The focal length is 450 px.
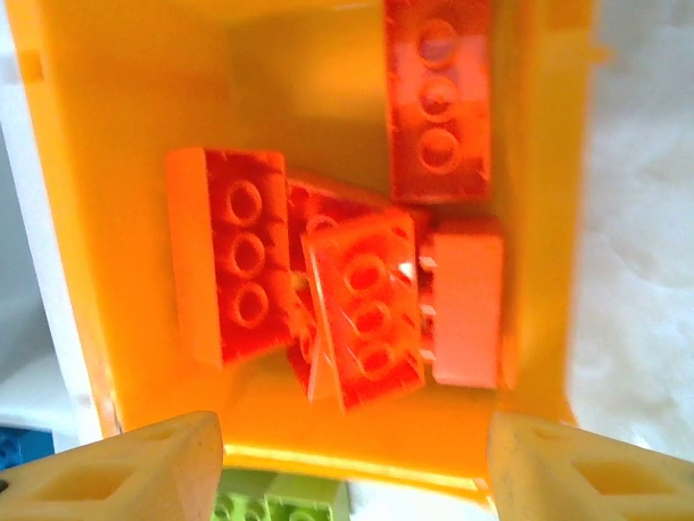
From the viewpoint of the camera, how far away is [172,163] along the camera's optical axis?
0.129 meters

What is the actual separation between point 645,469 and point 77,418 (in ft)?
0.455

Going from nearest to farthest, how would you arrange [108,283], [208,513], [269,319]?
[208,513] < [108,283] < [269,319]

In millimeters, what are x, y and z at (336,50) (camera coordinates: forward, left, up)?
(153, 4, 72)

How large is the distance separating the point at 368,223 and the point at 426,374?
0.244 feet

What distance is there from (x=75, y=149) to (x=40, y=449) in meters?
0.228

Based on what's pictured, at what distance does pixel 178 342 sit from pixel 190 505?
0.070 m

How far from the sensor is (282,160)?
0.466 ft

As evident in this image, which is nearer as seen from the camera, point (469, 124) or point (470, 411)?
point (469, 124)

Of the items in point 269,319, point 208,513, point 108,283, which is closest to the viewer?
point 208,513

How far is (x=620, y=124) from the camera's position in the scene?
0.458 feet

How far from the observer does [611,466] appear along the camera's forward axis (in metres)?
0.070

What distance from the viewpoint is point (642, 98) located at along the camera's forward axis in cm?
13.6

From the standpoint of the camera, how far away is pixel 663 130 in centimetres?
13.7

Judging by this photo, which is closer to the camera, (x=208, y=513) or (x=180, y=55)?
(x=208, y=513)

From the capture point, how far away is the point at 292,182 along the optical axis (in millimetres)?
146

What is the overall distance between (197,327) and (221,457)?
48 mm

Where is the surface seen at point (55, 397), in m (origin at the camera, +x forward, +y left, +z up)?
(0.193, 0.126, -0.059)

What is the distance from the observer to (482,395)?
0.541ft

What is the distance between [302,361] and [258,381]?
3.0 centimetres

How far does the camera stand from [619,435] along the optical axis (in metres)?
0.166

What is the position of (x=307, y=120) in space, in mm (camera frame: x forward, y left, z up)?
(162, 14, 51)
